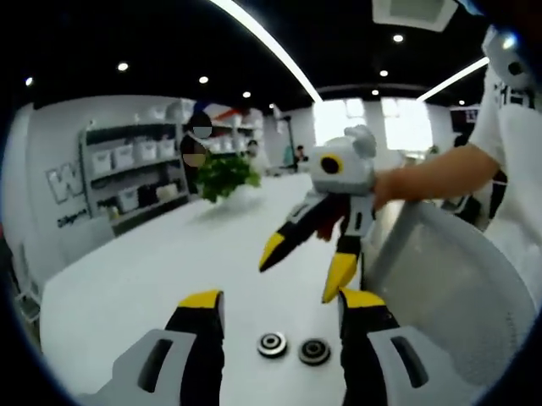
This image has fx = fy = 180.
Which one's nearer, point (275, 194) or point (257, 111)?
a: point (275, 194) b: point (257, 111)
a
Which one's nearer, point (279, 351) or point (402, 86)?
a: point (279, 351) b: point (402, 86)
a
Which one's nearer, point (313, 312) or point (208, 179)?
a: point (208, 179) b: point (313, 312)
b
